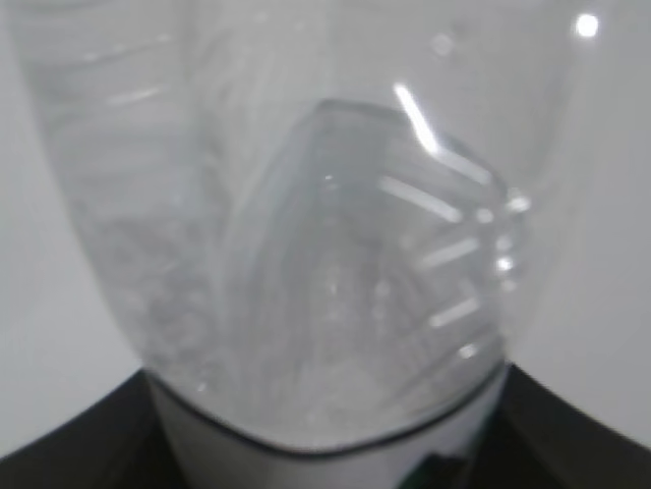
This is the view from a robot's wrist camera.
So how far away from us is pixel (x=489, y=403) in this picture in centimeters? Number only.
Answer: 8.3
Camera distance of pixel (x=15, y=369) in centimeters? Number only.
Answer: 29.5
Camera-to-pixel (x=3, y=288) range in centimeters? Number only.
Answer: 29.7
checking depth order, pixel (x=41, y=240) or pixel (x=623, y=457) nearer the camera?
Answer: pixel (x=623, y=457)
